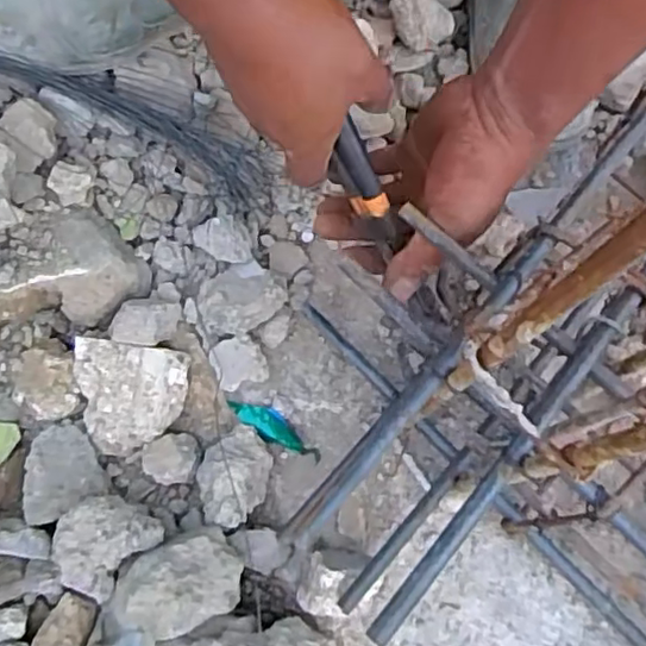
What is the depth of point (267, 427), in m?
0.49
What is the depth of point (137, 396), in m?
0.49
